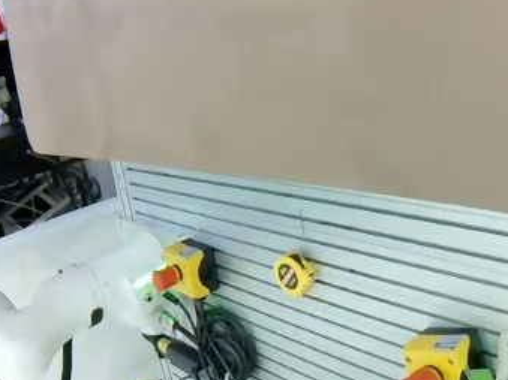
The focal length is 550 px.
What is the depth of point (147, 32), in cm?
59.2
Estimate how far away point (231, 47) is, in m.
0.508
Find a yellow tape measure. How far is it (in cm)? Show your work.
Location: (295, 273)
Endpoints: (278, 258), (309, 289)
Apparent size = sqrt((309 - 278)**2 + (289 - 258)**2) = 44 px
Actual size ~ 6.2 cm
Depth = focal length * actual size / apparent size = 550 * 6.2 / 44 = 77.5 cm
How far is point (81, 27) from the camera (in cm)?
69.6
